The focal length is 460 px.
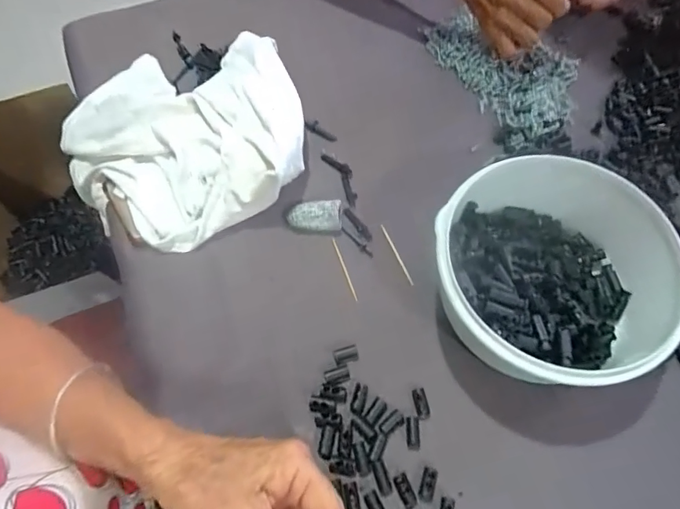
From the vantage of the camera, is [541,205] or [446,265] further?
[541,205]

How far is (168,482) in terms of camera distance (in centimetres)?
25.9

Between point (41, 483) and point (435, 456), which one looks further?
point (435, 456)

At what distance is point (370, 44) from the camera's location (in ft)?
1.65

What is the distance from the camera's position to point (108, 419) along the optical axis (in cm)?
27.8

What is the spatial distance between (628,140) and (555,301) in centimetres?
21.2

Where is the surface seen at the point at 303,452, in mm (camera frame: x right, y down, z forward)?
(-21, 117, 282)

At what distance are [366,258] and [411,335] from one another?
0.07m

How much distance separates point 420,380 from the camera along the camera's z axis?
13.45 inches

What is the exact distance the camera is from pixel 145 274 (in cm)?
41.1

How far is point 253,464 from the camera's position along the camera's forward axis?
0.878 feet

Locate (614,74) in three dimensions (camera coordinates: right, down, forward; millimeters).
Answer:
(284, -186, 459)

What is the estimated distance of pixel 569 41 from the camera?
1.607ft

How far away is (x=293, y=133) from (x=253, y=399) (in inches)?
8.52

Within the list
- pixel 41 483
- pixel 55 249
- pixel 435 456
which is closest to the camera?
pixel 41 483

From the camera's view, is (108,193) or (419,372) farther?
(108,193)

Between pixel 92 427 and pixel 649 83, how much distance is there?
54.4 cm

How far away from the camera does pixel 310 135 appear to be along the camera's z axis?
1.451 feet

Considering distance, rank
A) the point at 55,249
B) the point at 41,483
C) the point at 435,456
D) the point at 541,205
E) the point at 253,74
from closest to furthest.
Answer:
the point at 41,483 < the point at 435,456 < the point at 541,205 < the point at 253,74 < the point at 55,249

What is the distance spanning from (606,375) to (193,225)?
31.9 centimetres

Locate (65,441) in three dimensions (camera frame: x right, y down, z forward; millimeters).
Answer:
(-161, 110, 288)

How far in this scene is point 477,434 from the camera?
0.33 m

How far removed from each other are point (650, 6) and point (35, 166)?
982mm
